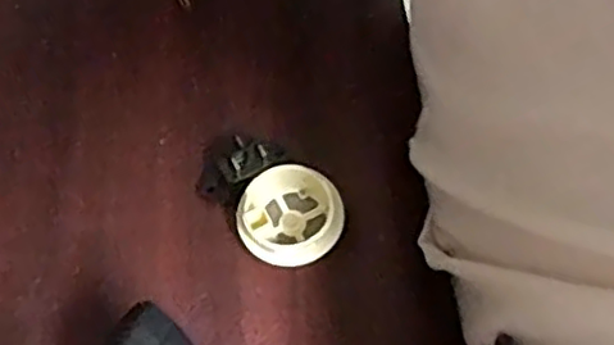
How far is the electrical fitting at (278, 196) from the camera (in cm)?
36.5
